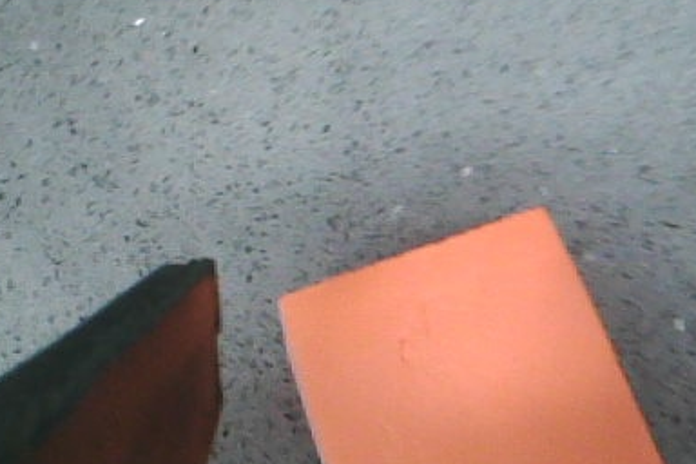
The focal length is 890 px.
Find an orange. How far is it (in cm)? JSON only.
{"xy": [470, 412], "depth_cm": 17.0}
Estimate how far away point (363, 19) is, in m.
0.278
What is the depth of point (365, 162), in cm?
25.6
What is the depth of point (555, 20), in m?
0.288
